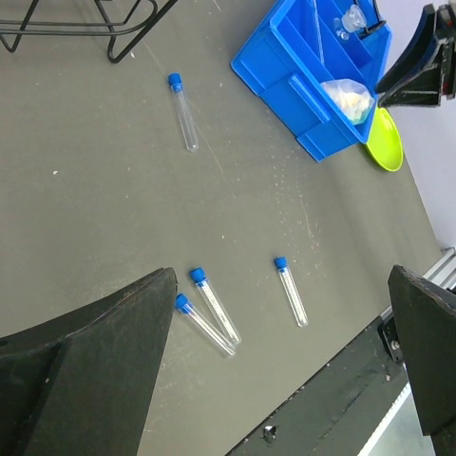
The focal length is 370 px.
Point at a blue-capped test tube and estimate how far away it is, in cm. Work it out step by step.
Position in the image: (280, 261)
Edge pixels: (279, 258), (303, 326)
Span in pixels = sqrt((303 - 279)^2 + (326 - 258)^2) = 72 px
True span: about 8.9 cm
Depth = focal length * true span / span in pixels = 370 * 8.9 / 72 = 45.7 cm
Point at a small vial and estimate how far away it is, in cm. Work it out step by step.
Position in the image: (175, 81)
Edge pixels: (173, 73), (194, 151)
Span in pixels = sqrt((194 - 173)^2 + (151 - 73)^2) = 81 px
True span: about 8.7 cm
Depth = focal length * true span / span in pixels = 370 * 8.7 / 81 = 39.7 cm
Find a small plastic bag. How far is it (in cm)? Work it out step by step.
Position in the image: (351, 95)
Edge pixels: (338, 80), (367, 115)
Span in pixels = sqrt((367 - 338)^2 + (115 - 80)^2) = 45 px
True span: about 6.4 cm
Depth = focal length * true span / span in pixels = 370 * 6.4 / 45 = 52.6 cm
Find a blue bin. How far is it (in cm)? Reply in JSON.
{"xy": [278, 64], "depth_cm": 45.3}
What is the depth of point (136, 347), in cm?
11.0
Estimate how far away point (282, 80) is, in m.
0.47
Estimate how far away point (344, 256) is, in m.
0.55
